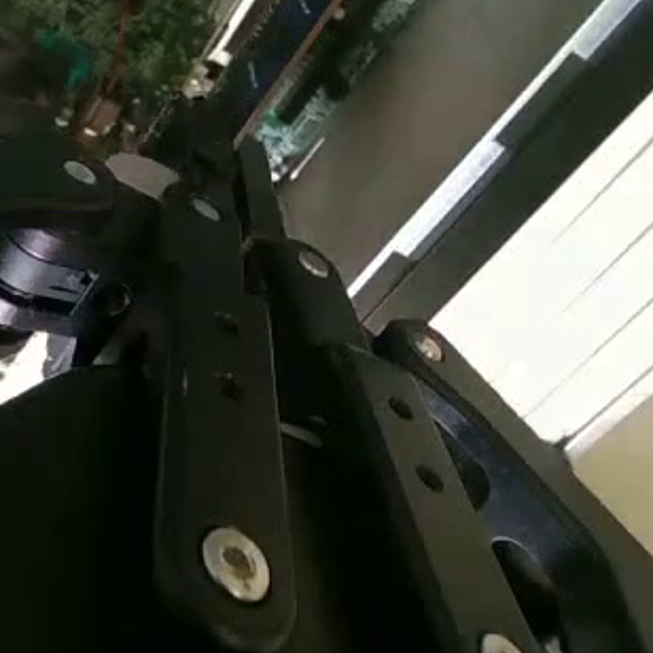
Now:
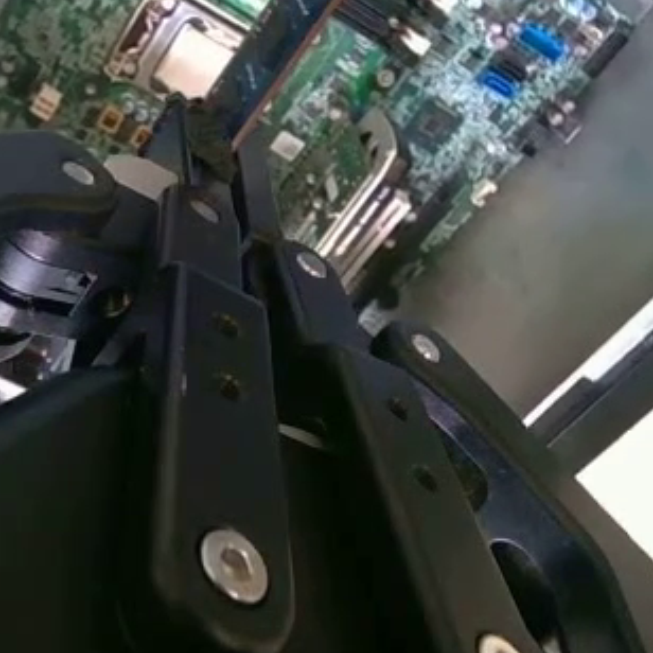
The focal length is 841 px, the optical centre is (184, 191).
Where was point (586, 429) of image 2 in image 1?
[574, 123]
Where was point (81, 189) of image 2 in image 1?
on the gripper
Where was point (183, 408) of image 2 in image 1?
on the gripper
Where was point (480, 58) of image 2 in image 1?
out of view
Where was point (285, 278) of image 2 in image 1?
on the gripper
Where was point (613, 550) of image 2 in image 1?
on the gripper
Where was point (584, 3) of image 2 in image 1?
out of view
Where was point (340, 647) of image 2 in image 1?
on the gripper
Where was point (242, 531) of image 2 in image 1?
on the gripper
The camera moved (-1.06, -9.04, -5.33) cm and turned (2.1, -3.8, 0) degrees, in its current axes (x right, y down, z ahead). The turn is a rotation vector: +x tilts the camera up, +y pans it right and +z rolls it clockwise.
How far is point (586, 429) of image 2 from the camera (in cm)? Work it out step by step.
Same point in image 1: (574, 123)
Lens distortion: small
With the camera's turn undone = (574, 123) rotated by (-2.1, 3.8, 0) degrees = (643, 152)
Parallax in y = 152 − 429 = -277 px
Pixels from centre = 152 − 191 = -39 px
Depth = (focal length × move down − pixels from centre × move ahead) ÷ parallax = (841 × (-9.04) − (-39) × (-5.33)) ÷ (-277) = (-7602.64 − 207.87) ÷ (-277) = -7810.51 ÷ (-277) = 28.2 cm
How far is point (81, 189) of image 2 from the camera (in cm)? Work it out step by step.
Same point in image 1: it moves with the camera, so can't triangulate
Depth by eye ≈ 10.6 cm
